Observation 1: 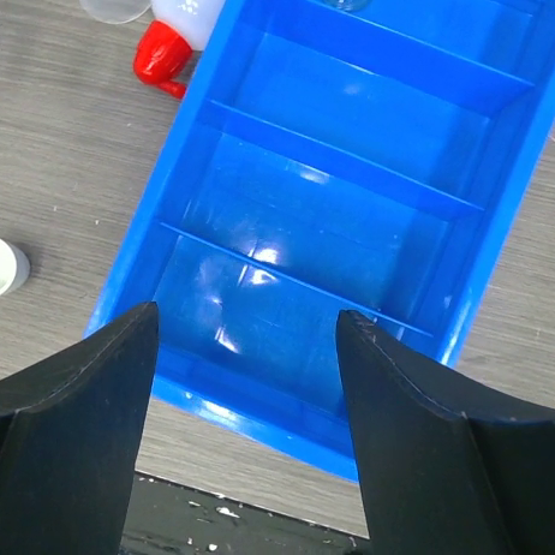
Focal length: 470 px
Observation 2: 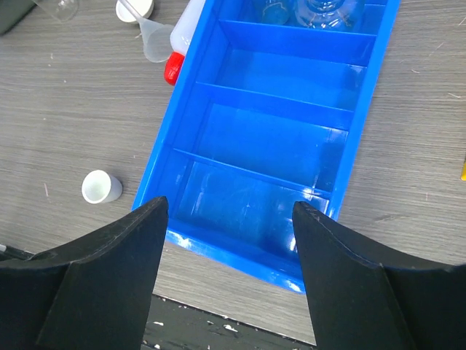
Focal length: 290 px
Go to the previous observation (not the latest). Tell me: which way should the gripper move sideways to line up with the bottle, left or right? left
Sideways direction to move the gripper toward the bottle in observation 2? right
